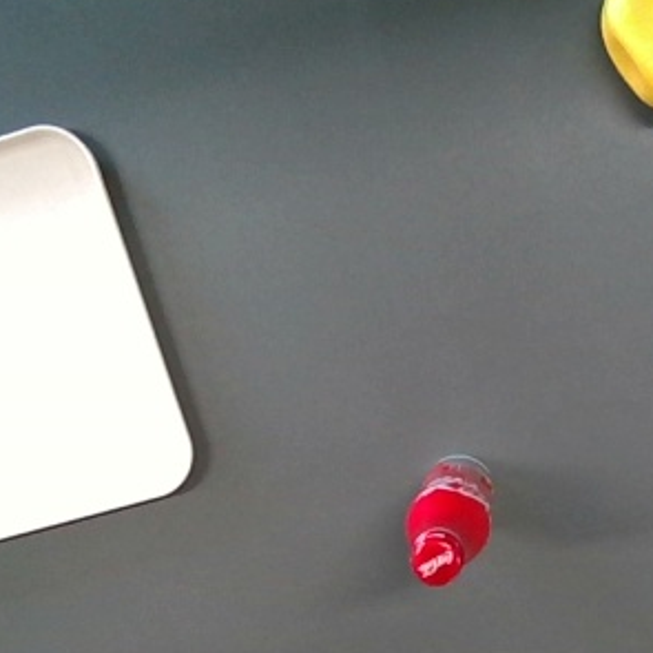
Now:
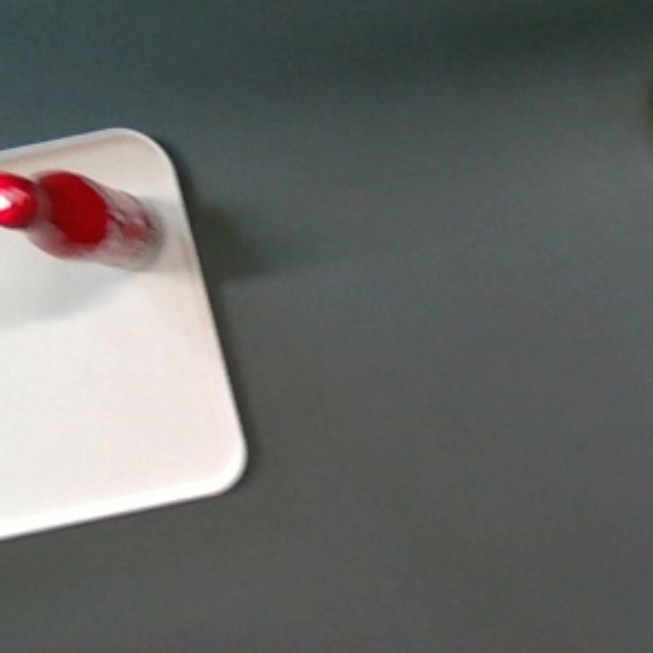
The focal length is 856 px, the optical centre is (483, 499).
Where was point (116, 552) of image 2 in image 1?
[76, 558]
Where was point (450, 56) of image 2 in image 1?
[373, 16]
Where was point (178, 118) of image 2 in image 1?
[99, 109]
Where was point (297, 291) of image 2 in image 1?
[234, 279]
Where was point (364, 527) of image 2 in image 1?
[322, 522]
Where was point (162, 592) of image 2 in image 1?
[125, 596]
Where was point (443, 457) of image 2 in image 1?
[399, 443]
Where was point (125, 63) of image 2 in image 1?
[42, 57]
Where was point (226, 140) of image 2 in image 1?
[150, 128]
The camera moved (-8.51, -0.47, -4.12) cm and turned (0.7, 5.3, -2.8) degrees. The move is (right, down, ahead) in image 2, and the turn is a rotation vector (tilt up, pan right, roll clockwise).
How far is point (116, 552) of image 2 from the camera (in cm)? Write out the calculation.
In image 1: (76, 558)
Lens distortion: small
Corrected for the turn = (76, 558) rotated by (-0.7, -5.3, 2.8) degrees = (-29, 549)
Parallax in x = -29 - 116 = -145 px
Pixels from centre = -29 - 483 = -512 px
Depth = (focal length · move right - pixels from centre · move ahead) / parallax = (856 · (-8.51) - (-512) · (-4.12)) / (-145) = (-7284.56 - 2109.44) / (-145) = -9394 / (-145) = 64.8 cm
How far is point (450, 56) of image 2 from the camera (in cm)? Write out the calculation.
In image 1: (373, 16)
Lens distortion: small
Corrected for the turn = (373, 16) rotated by (-0.7, -5.3, 2.8) degrees = (316, 16)
Parallax in x = 316 - 450 = -134 px
Pixels from centre = 316 - 483 = -167 px
Depth = (focal length · move right - pixels from centre · move ahead) / parallax = (856 · (-8.51) - (-167) · (-4.12)) / (-134) = (-7284.56 - 688.04) / (-134) = -7972.6 / (-134) = 59.5 cm
